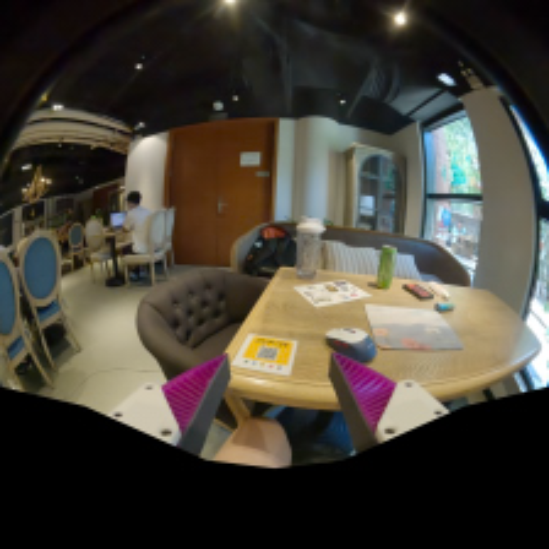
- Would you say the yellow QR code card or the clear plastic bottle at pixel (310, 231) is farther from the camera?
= clear plastic bottle
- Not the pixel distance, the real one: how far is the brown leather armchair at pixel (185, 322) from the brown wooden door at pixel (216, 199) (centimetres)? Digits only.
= 293.2
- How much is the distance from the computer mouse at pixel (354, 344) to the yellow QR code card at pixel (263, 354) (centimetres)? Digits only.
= 16.6
